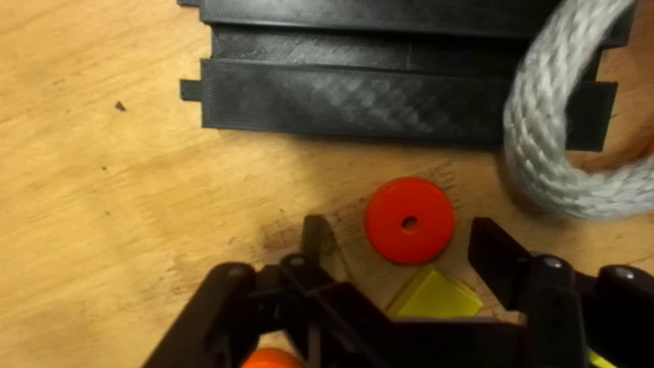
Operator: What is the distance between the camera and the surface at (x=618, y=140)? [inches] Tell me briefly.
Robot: The surface at (x=618, y=140) appears at a camera distance of 6.0 inches.
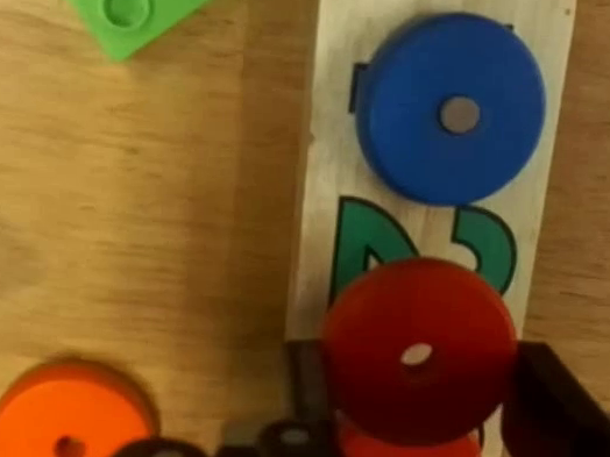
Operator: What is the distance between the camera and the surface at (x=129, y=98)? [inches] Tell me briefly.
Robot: The surface at (x=129, y=98) appears at a camera distance of 7.2 inches.
